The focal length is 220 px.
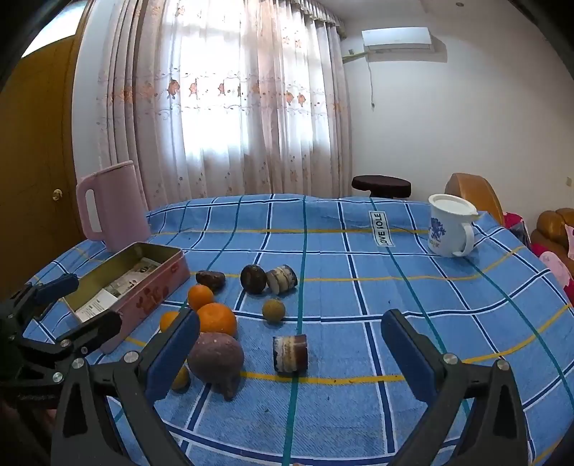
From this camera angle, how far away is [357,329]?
217 millimetres

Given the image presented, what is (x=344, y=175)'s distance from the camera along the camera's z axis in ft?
7.694

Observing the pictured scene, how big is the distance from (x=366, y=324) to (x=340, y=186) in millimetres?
2312

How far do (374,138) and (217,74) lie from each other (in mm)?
1847

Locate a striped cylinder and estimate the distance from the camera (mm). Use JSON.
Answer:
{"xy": [290, 353], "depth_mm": 168}

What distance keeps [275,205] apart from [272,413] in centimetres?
41.5

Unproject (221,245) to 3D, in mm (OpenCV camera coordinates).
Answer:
(-135, -3, 428)

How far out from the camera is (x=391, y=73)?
1.685 meters

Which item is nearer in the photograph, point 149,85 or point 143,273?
point 143,273

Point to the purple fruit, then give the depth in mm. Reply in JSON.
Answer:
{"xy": [216, 355], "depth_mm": 153}

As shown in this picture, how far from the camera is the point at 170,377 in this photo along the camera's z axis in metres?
0.069

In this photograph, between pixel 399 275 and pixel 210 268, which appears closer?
pixel 399 275

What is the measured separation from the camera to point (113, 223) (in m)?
0.410

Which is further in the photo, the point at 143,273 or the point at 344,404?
the point at 143,273

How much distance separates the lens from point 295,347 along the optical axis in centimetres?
17.1

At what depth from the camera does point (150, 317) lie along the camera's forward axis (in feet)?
0.798

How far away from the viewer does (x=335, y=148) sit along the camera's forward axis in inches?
83.01

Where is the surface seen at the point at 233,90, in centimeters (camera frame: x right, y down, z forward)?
(-36.9, -103.7, 115.2)

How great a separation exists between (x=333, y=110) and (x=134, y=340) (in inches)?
95.02
